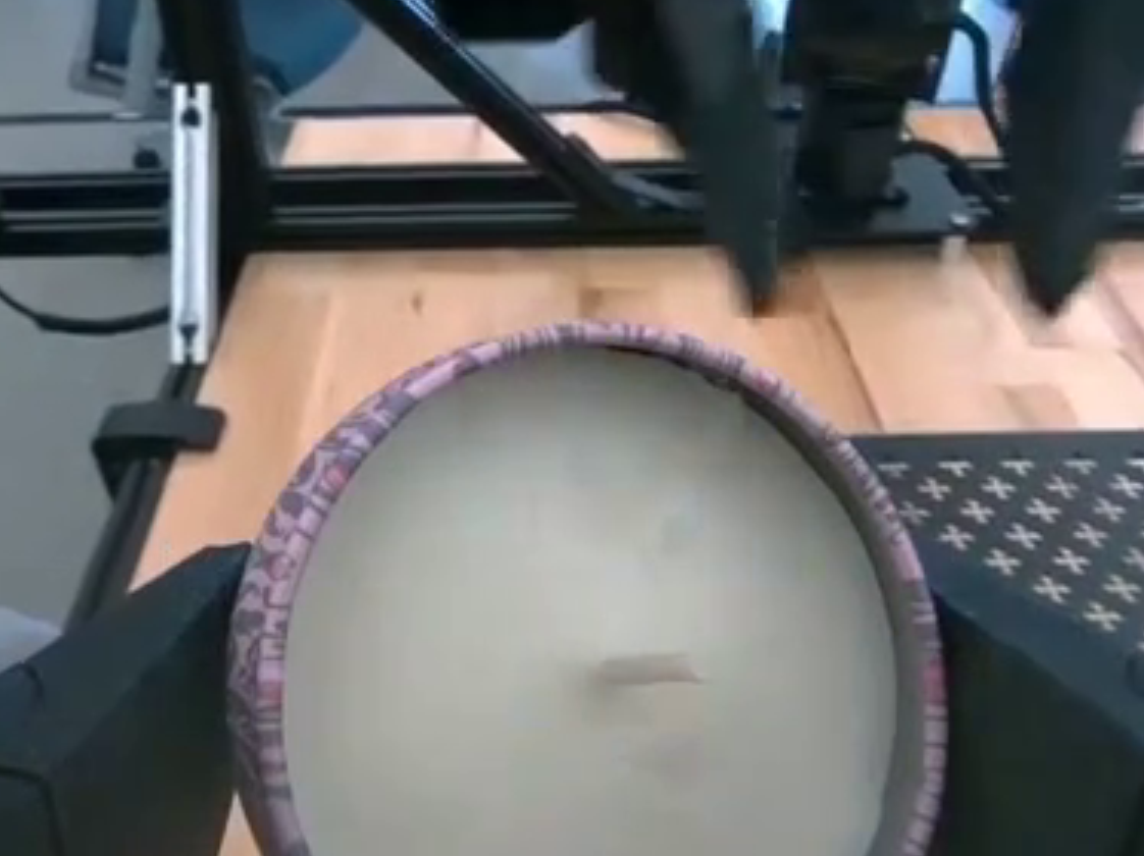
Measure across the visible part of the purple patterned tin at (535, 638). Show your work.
Actual span ~ 5.7 cm
Opposite edges: (234, 638), (934, 638)
Span in the image = 934 - 234 = 700 px
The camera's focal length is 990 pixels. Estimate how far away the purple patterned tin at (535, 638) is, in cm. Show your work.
Depth = focal length * actual span / span in the image = 990 * 5.7 / 700 = 8.1 cm
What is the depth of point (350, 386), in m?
0.487
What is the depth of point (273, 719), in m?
0.076
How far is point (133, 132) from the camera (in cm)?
186.9
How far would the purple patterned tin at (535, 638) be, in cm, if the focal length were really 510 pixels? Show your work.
Depth = focal length * actual span / span in the image = 510 * 5.7 / 700 = 4.2 cm
